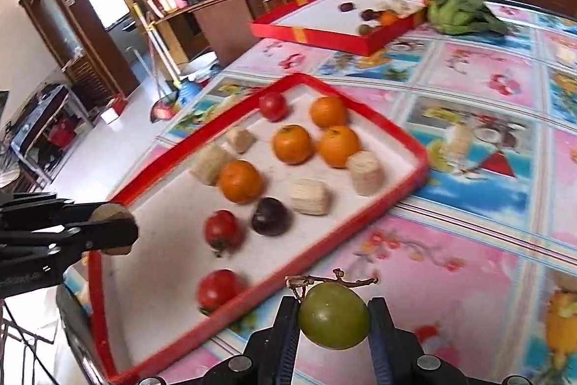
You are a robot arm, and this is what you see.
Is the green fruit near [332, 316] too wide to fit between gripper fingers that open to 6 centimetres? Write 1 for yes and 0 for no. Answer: 0
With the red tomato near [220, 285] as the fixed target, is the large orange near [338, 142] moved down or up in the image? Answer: down
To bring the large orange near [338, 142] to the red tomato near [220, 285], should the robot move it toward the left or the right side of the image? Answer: left
